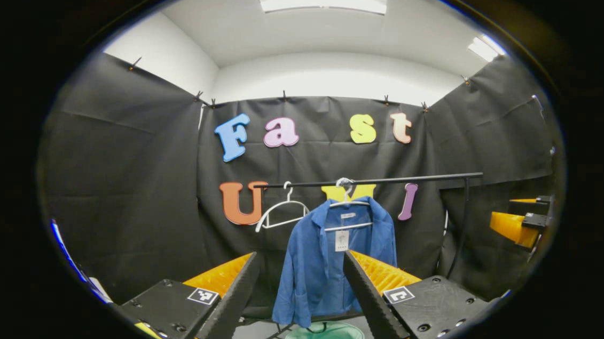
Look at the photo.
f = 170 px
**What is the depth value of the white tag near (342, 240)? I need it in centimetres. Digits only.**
51.3

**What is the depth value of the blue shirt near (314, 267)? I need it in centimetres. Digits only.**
46.9

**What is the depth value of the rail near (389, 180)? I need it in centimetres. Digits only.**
45.7

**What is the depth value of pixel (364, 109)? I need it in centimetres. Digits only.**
104.3

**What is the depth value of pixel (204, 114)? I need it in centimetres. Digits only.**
100.4

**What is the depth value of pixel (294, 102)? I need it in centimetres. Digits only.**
106.0

